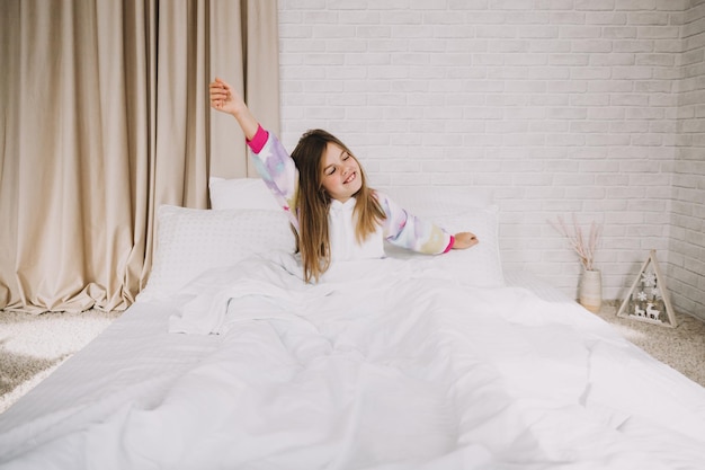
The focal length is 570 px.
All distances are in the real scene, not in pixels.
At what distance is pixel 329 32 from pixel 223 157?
0.80m

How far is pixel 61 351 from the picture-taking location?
2.30m

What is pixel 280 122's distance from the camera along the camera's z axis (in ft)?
9.30

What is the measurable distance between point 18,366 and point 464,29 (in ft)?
8.00

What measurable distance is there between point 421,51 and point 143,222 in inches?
63.7

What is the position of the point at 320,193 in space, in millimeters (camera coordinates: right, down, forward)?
(-107, -139, 1904)

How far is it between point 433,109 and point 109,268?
1.79 meters

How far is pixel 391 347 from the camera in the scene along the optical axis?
139 cm

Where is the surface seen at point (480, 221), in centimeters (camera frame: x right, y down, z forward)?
(50, -5, 223)

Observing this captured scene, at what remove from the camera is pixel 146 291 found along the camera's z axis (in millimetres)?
2029

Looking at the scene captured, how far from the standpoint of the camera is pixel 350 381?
43.7 inches

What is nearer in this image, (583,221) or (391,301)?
(391,301)

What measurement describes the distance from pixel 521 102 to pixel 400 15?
74 cm

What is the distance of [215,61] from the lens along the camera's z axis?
272cm

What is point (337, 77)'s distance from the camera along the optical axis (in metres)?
2.82

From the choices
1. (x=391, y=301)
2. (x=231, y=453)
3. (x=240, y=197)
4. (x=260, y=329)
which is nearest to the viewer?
(x=231, y=453)

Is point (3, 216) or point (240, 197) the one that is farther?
point (3, 216)

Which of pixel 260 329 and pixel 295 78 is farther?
pixel 295 78

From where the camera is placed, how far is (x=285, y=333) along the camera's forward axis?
1.43 metres

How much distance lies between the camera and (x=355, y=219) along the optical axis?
1.92 m

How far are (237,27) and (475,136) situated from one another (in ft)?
4.18

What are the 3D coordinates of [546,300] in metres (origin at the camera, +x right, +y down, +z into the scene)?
(0.68, 0.23, 2.00)

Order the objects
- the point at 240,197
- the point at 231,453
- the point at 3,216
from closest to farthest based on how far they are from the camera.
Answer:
1. the point at 231,453
2. the point at 240,197
3. the point at 3,216
